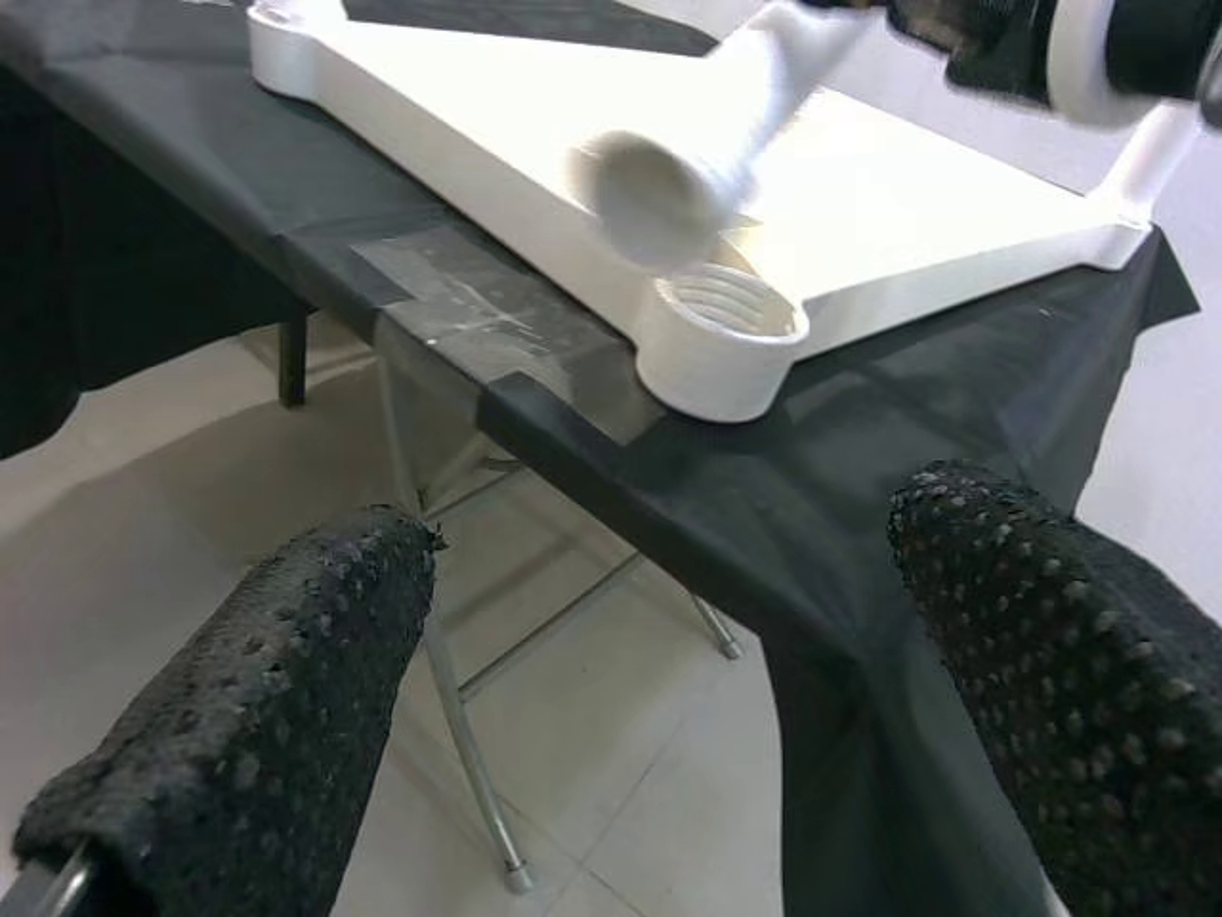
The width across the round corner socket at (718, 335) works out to 5.4 cm.
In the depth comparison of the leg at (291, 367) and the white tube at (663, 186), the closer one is the white tube.
